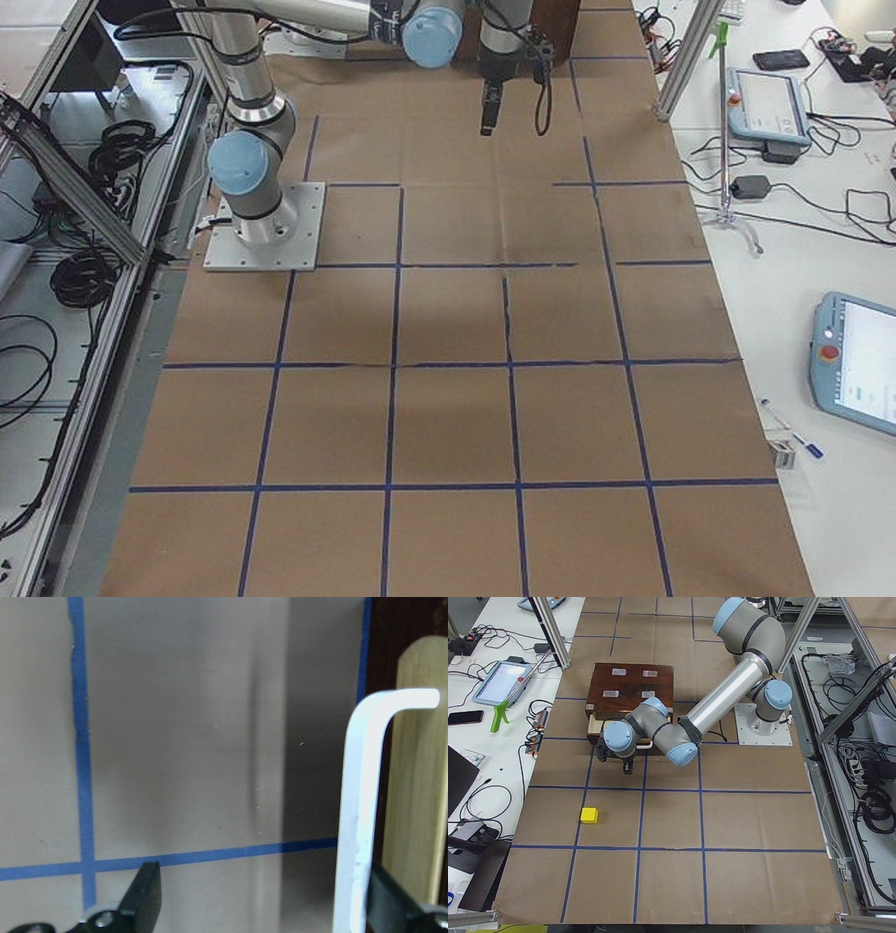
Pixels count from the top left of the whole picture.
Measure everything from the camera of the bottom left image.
Query: Estimate the distance between the camera and the white handle @ (356, 807). Round it.
Result: Approx. 0.14 m.
Query: Estimate how far from the lens the point at (146, 615) is. Round it.
Result: Approx. 0.24 m.
Query: What's the camera depth reading for the point at (119, 650)? Round it.
Result: Approx. 0.24 m.
Query: How far does the point at (263, 869) lie from the point of view of this shot? Round it.
Result: Approx. 0.31 m.
